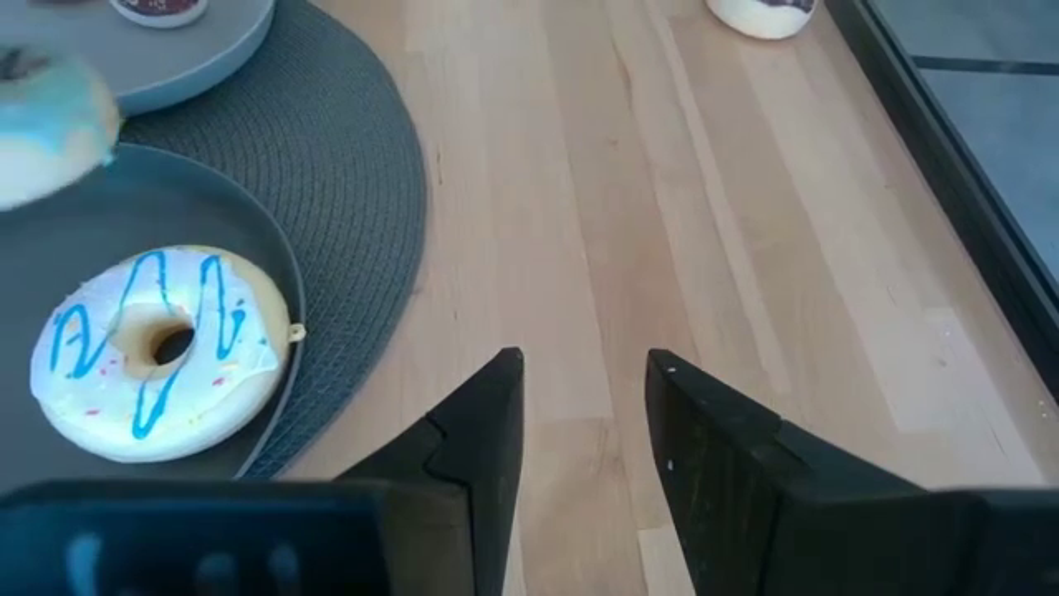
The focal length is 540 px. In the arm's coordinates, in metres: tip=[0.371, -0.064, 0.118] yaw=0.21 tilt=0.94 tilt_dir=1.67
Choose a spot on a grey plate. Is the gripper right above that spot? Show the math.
Grey plate: pixel (156, 201)
Where the gripper would land: (508, 511)
Offset right in the image ≈ -0.171 m
Offset up in the image ≈ 0.127 m
Image right, in the arm's axes = (cos(yaw), sin(yaw)) = (cos(0.21), sin(0.21)) = (0.978, 0.208)
Image up, in the arm's axes = (-sin(yaw), cos(yaw)) = (-0.208, 0.978)
Move = offset right × image right + offset up × image up = -0.171 × (0.978, 0.208) + 0.127 × (-0.208, 0.978) = (-0.194, 0.089) m
Goal = tip + move = (0.371, -0.064) + (-0.194, 0.089) = (0.177, 0.025) m
Length of the move = √((-0.194)² + 0.089²) = 0.213 m
Lined up (within 0.02 m)? 0.213 ≥ 0.02, so no
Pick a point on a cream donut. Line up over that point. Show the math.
Cream donut: pixel (144, 404)
Where the gripper would land: (508, 511)
Offset right in the image ≈ -0.127 m
Offset up in the image ≈ 0.022 m
Image right, in the arm's axes = (cos(yaw), sin(yaw)) = (cos(0.21), sin(0.21)) = (0.978, 0.208)
Image up, in the arm's axes = (-sin(yaw), cos(yaw)) = (-0.208, 0.978)
Move = offset right × image right + offset up × image up = -0.127 × (0.978, 0.208) + 0.022 × (-0.208, 0.978) = (-0.129, -0.005) m
Goal = tip + move = (0.371, -0.064) + (-0.129, -0.005) = (0.242, -0.069) m
Length of the move = √((-0.129)² + (-0.005)²) = 0.129 m
Lined up to begin with (within 0.02 m)? 0.129 ≥ 0.02, so no
